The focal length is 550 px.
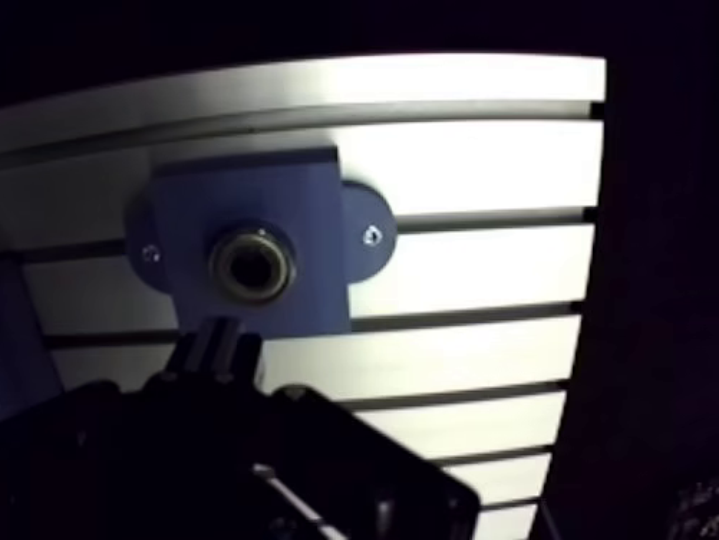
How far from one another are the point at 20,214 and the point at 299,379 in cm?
16.2

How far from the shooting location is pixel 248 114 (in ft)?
0.725

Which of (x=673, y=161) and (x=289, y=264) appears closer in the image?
(x=289, y=264)

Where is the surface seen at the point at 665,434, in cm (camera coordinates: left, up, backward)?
(-108.5, -56.5, -165.8)

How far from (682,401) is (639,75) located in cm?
109.7

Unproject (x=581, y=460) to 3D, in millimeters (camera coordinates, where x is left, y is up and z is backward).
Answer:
(-757, -631, -1667)

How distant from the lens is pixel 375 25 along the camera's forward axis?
20.6 cm

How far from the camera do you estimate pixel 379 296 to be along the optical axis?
25.6cm

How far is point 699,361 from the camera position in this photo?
1.528 meters

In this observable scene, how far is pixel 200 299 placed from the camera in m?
0.222

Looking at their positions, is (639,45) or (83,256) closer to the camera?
(83,256)

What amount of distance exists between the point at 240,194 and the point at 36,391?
0.522ft

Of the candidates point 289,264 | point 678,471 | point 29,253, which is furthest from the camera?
point 678,471

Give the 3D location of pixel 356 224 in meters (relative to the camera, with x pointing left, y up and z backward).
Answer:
(0.001, 0.019, -0.230)

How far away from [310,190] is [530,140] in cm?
9.9

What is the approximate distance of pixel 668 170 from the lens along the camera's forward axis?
124.1 cm

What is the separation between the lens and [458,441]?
11.86 inches

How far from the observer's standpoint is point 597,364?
1.487 m

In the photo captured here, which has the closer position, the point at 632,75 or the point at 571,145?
the point at 571,145

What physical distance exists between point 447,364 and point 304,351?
0.072 metres

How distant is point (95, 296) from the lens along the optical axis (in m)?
0.248

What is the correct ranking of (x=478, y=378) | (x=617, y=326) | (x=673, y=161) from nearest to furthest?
(x=478, y=378) → (x=673, y=161) → (x=617, y=326)

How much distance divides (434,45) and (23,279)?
0.731 ft
